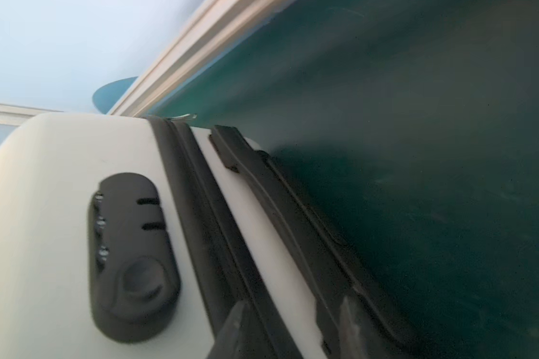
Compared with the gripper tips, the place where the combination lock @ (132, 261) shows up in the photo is higher.
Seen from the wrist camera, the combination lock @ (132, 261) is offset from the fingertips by 0.06m to the left.
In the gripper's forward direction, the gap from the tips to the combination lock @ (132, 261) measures 0.04m.
